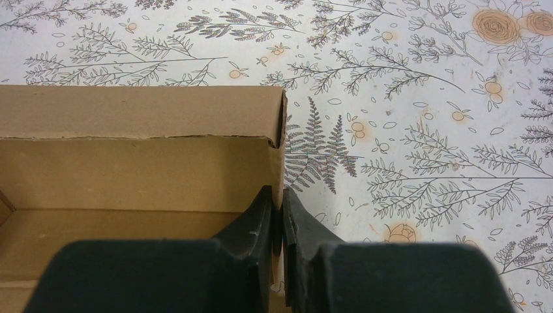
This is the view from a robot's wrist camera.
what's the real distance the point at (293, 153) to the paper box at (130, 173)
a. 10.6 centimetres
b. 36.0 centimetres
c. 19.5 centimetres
a
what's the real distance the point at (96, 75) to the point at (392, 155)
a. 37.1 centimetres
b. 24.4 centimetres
b
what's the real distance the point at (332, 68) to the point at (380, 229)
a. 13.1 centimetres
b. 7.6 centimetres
a
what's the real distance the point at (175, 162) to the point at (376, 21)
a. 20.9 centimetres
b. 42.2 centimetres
a
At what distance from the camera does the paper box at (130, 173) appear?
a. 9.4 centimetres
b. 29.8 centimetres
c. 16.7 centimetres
c
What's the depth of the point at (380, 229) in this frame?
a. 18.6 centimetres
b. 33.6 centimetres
a
